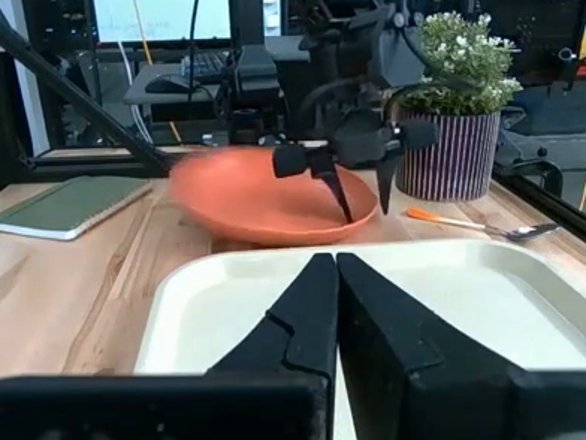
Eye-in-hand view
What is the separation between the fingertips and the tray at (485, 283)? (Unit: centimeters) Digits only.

41.3

